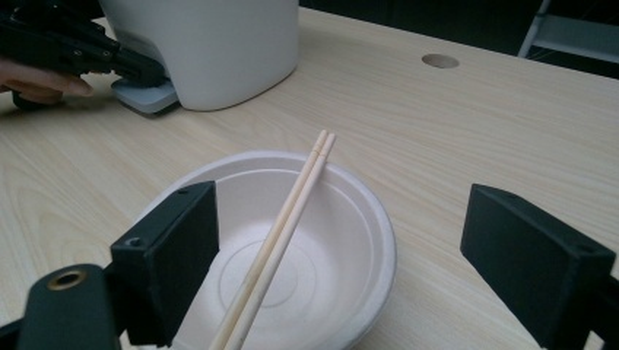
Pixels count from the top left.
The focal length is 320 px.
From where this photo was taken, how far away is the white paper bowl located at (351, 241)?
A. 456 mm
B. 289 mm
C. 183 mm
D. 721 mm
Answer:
C
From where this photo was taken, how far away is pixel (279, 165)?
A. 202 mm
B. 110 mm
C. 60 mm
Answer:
A
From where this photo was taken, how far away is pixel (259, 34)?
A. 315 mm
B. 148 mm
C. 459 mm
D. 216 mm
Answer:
A
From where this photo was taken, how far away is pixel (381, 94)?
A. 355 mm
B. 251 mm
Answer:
A
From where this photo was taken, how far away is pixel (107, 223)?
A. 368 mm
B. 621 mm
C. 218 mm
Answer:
C
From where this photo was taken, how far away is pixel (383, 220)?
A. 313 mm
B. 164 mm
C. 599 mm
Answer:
B
